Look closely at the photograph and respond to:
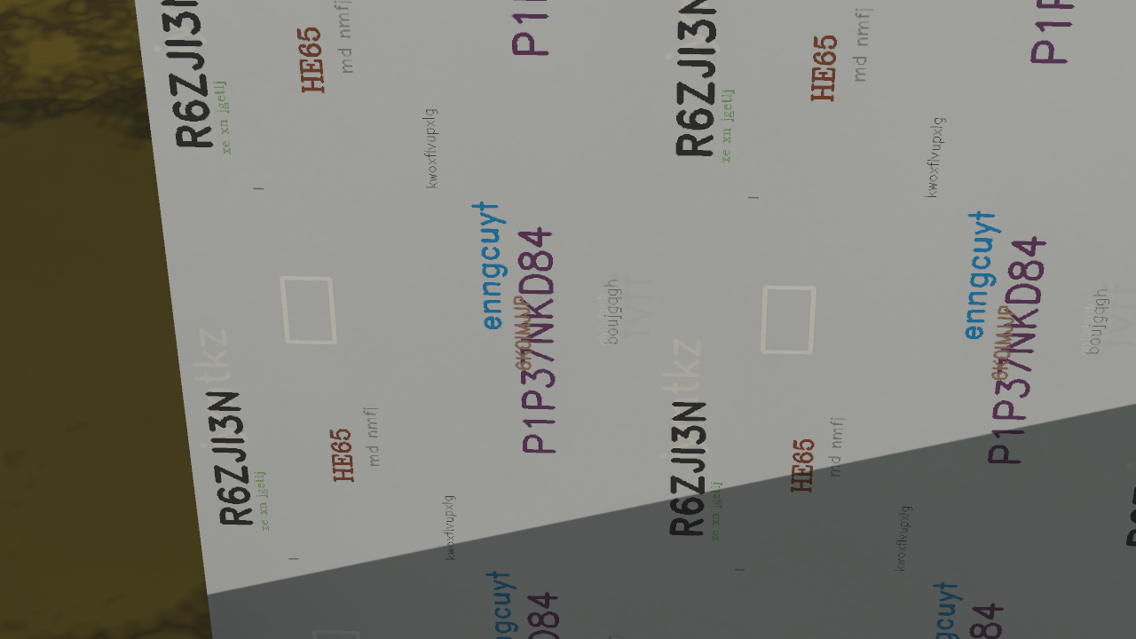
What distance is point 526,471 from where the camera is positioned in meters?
0.33

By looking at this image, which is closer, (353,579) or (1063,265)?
(1063,265)

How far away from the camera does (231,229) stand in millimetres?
308

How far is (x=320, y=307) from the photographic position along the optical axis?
314 mm

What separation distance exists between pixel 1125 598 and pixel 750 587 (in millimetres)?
47

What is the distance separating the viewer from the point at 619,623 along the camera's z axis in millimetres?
341

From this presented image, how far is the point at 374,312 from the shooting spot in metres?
0.31

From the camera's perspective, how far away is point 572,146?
299 mm

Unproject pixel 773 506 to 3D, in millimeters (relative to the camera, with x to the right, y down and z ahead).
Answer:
(25, 23, 328)

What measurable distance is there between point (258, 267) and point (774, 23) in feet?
0.22

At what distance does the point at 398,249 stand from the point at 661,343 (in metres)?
0.03

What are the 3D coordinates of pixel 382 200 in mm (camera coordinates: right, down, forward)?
(-21, -13, 304)

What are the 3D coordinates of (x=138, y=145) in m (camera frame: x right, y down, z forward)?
(-0.107, -0.044, 0.672)

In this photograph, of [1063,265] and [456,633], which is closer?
[1063,265]

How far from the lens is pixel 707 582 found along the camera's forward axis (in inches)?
13.24

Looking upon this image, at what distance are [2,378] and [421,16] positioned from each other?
32.9 centimetres

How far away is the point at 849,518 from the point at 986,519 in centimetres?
1.7

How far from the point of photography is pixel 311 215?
0.31 meters

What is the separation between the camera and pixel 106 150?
671 millimetres

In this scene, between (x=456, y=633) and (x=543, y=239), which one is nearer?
(x=543, y=239)

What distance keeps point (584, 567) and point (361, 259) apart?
0.05 metres
